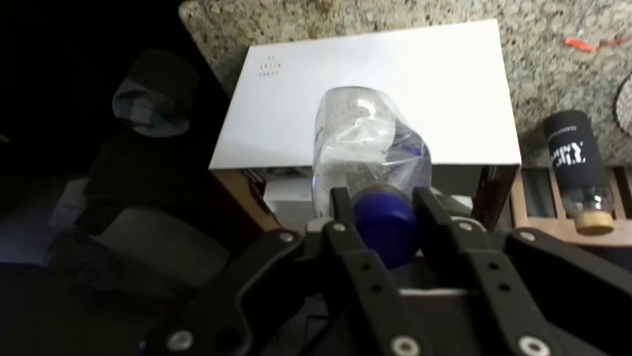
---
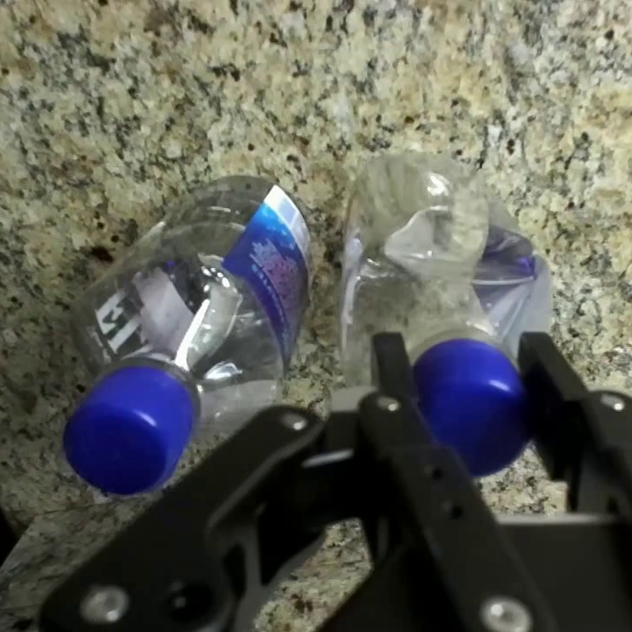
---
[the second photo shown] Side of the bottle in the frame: left.
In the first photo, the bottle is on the right.
